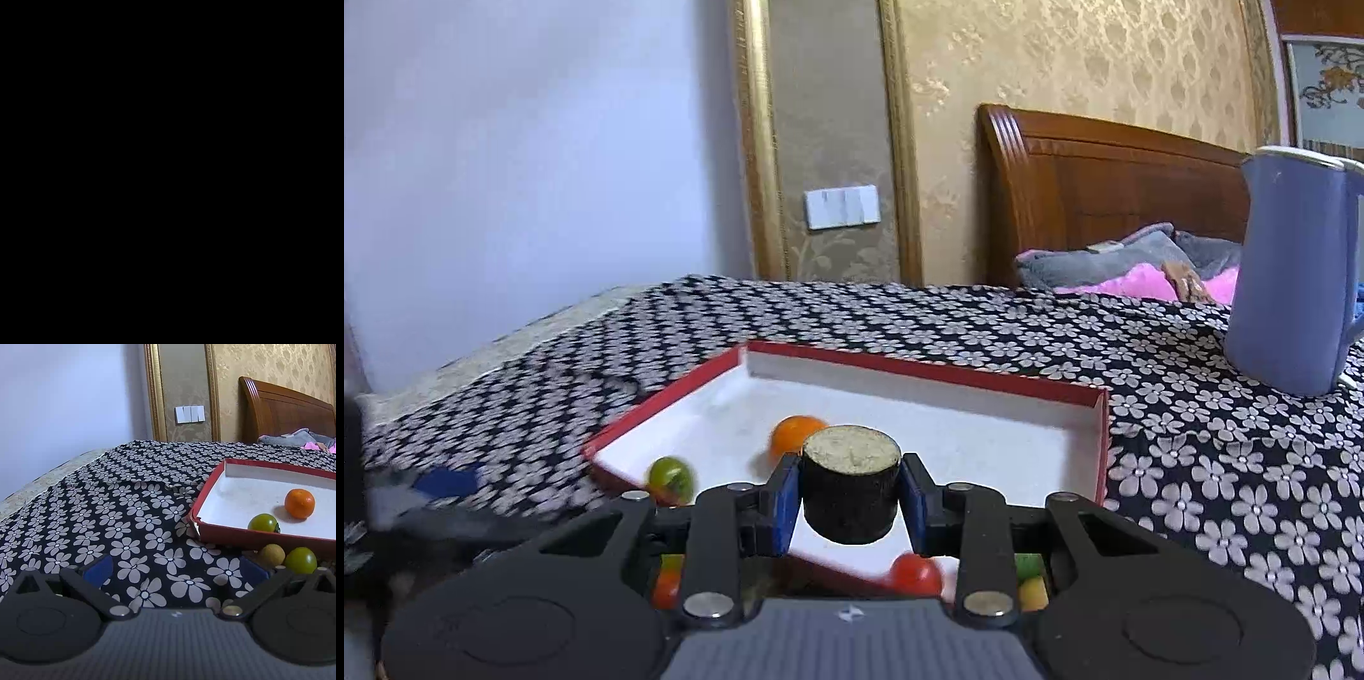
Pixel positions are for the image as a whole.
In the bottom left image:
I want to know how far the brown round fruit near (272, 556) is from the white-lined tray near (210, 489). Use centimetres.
14.0 centimetres
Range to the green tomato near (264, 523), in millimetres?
177 millimetres
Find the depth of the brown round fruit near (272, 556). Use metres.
0.151 metres
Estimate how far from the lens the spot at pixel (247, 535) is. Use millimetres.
172 millimetres
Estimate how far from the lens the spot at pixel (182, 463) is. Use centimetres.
45.9 centimetres
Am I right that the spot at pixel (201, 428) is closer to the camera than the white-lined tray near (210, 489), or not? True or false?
false
